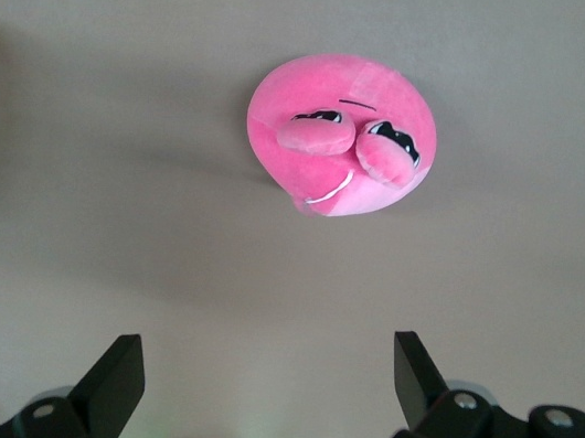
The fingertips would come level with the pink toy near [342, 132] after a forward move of 17cm.
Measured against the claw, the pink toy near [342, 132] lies right.
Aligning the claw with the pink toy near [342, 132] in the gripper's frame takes 5cm to the right and 8cm up.
